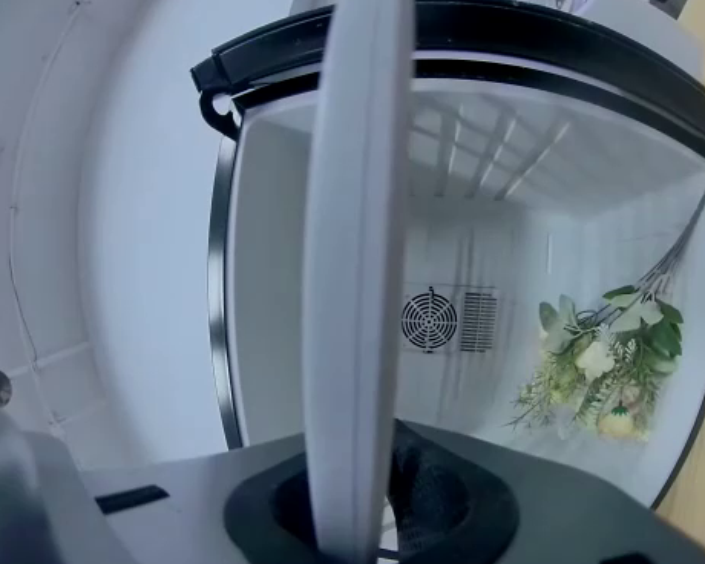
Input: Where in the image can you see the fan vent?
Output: (429, 322)
